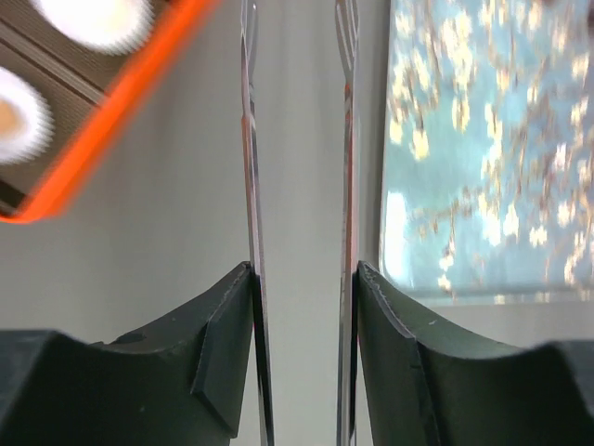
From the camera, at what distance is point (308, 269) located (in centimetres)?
35.3

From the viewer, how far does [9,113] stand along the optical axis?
0.26 meters

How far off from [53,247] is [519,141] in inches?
18.19

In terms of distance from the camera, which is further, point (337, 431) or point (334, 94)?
point (337, 431)

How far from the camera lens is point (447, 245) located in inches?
14.95

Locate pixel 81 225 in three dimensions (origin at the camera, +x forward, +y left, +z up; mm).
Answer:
(306, 188, -1)

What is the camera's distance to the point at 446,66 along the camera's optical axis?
35.8 centimetres

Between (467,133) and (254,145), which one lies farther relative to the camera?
(467,133)

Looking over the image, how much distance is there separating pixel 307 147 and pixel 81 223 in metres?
0.21

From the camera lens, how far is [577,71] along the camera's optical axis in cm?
39.1

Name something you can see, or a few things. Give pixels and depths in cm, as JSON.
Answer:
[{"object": "tray", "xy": [491, 140], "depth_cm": 37.6}]

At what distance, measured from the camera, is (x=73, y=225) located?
305 mm

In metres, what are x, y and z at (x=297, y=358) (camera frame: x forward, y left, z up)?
(0.360, 0.004, -0.134)

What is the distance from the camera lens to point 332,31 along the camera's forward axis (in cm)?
33.5

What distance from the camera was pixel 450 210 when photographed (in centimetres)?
37.6

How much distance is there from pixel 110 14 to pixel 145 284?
21.8cm

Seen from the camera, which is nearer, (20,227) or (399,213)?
(20,227)

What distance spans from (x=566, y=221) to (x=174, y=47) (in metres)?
0.45
